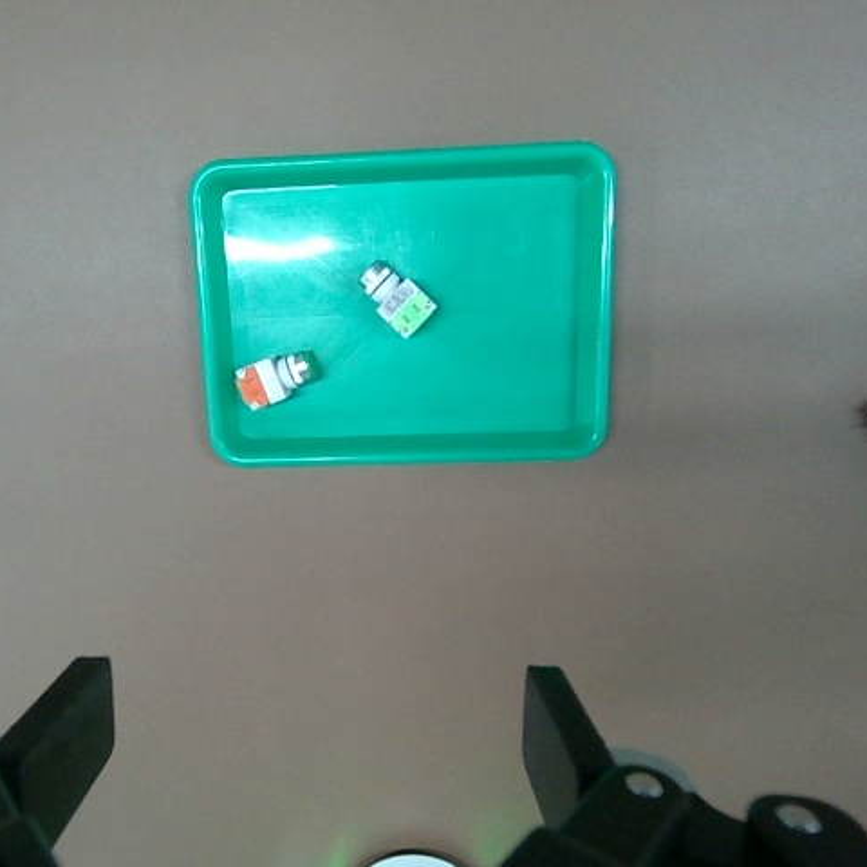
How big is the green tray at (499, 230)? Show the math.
Real size ~ 33.6 cm
Edge pixels: (201, 308), (611, 300)
Apparent size = sqrt((611 - 201)**2 + (308 - 300)**2) = 410 px
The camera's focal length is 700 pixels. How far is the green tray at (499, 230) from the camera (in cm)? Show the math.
Depth = focal length * real size / apparent size = 700 * 33.6 / 410 = 57.4 cm
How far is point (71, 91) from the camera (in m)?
0.570
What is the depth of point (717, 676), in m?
0.655
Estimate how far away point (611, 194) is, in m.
0.545
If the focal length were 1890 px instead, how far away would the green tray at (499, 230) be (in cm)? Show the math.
Depth = focal length * real size / apparent size = 1890 * 33.6 / 410 = 154.9 cm
